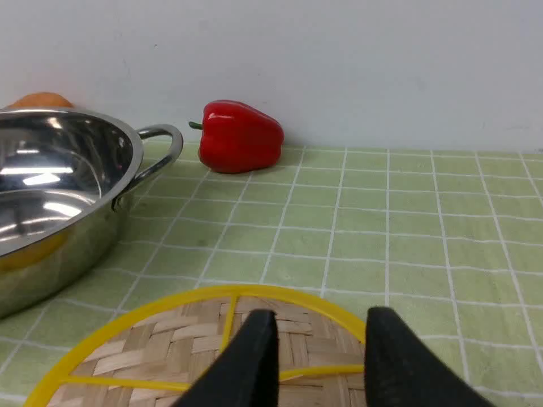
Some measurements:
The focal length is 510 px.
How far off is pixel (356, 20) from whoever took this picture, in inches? 19.9 inches
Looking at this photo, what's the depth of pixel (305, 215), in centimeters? 46.6 centimeters
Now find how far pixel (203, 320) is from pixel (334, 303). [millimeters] 91 millimeters
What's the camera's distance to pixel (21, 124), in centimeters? 51.7 centimeters
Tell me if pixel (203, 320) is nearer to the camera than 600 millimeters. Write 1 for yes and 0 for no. 1
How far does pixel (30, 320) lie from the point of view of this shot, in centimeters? 36.6 centimeters
